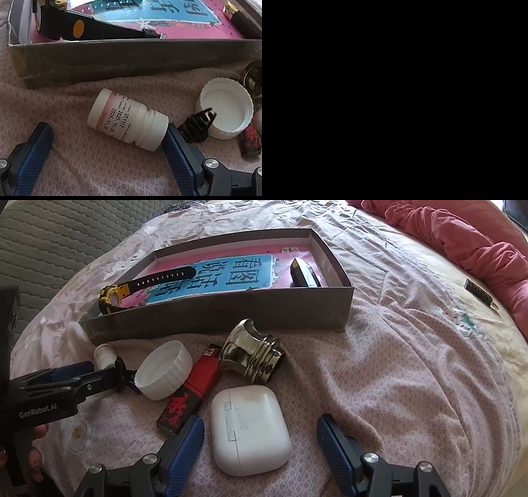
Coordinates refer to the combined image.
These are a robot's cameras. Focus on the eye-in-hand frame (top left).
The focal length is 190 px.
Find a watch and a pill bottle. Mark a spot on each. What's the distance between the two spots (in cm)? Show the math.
Watch: pixel (62, 13), depth ≈ 11.4 cm
Pill bottle: pixel (126, 120), depth ≈ 10.4 cm
Offset across the image ≈ 7.6 cm
Depth offset = 11.4 - 10.4 = 1.0 cm
Straight-line distance = √(offset across the image² + depth offset²) = √(7.6² + 1.0²) = 7.7 cm
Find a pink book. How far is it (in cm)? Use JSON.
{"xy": [172, 1], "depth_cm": 21.4}
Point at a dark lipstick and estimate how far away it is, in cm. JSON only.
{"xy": [240, 19], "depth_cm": 20.0}
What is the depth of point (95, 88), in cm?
12.6
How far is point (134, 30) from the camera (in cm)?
12.4
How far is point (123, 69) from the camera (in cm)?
12.8
